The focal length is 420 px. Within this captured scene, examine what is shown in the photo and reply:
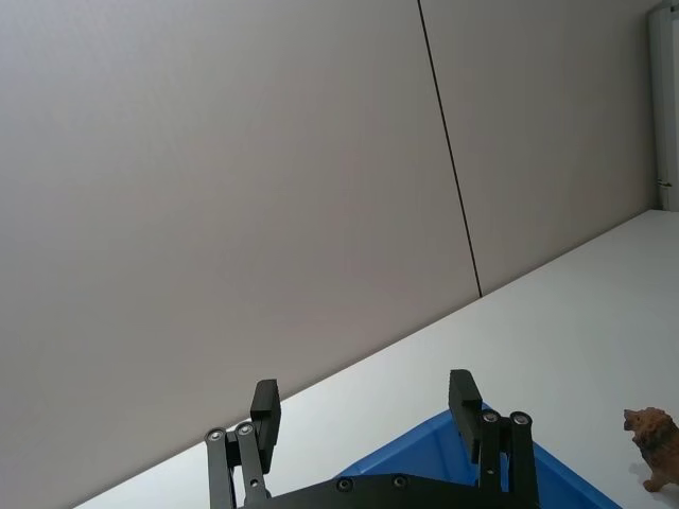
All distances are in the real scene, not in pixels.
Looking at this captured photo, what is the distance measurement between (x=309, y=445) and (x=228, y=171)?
0.337m

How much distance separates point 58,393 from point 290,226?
0.331m

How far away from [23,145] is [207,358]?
0.311 metres

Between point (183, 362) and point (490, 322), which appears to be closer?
point (183, 362)

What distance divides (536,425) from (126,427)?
471mm

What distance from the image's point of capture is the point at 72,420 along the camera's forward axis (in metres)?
0.484

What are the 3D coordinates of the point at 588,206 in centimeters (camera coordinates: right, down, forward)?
(44.7, -7.7, 75.2)

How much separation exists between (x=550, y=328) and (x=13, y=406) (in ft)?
2.140

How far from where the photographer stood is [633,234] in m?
0.734

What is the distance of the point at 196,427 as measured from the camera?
543mm

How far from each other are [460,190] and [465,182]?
1.3cm

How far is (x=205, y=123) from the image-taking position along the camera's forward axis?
0.485 metres

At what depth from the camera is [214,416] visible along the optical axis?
55.0 cm

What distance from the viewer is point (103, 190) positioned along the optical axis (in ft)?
1.500

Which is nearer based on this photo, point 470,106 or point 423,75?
point 423,75

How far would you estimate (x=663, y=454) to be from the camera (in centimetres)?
30.1

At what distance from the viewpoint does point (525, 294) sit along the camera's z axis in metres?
0.647

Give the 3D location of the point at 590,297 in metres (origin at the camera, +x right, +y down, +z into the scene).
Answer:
(0.356, 0.070, 0.594)

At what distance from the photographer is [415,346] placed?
60.2 centimetres

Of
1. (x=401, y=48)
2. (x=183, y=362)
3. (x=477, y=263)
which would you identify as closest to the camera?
(x=183, y=362)

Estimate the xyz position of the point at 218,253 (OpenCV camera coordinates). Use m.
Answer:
(-0.153, 0.007, 0.517)

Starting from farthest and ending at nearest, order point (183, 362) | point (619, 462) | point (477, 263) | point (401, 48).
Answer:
point (477, 263)
point (401, 48)
point (183, 362)
point (619, 462)

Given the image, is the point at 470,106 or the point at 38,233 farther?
the point at 470,106
